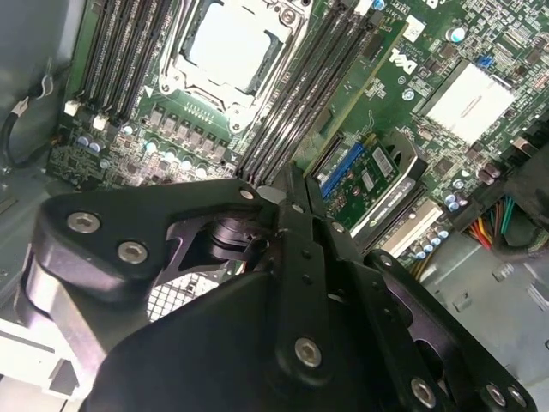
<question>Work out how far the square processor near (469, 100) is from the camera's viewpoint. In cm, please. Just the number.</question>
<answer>22.6</answer>
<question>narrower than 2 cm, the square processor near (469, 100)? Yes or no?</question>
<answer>no</answer>
